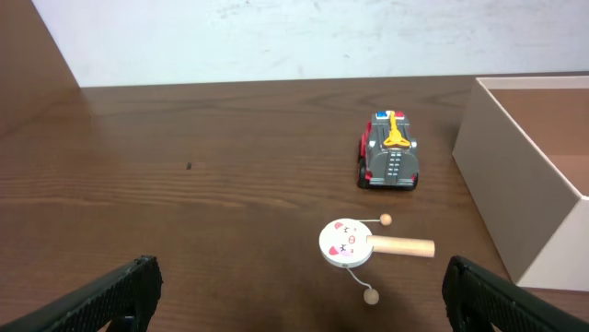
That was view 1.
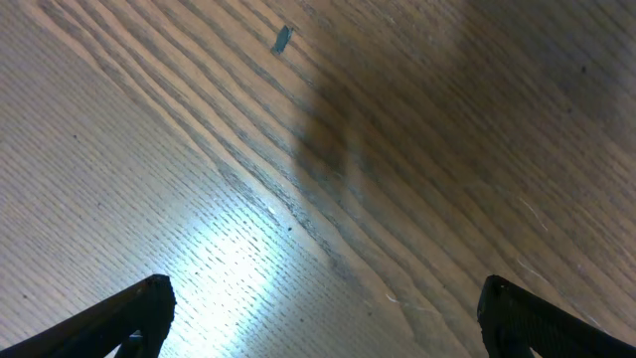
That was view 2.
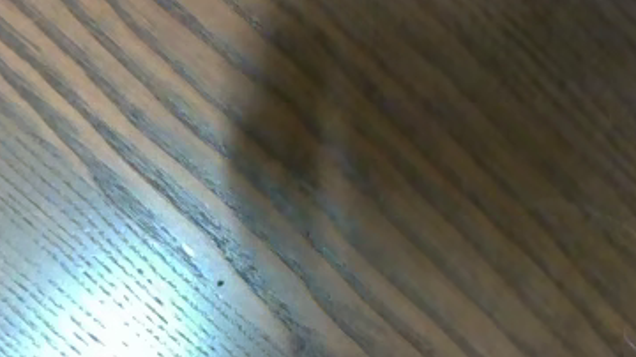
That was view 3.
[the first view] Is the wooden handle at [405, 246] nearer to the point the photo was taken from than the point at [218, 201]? yep
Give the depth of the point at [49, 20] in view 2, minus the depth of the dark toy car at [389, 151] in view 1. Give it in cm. -13.3 centimeters
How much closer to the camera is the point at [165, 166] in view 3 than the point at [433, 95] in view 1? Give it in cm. 34.7 centimeters
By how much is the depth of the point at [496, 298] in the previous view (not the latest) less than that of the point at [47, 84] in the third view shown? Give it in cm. 8.4 centimeters
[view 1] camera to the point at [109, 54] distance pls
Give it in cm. 61.8 centimeters
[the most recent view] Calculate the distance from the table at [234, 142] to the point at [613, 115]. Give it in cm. 11.1 centimeters
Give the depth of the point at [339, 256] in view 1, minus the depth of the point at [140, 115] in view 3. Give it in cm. 10.2 centimeters
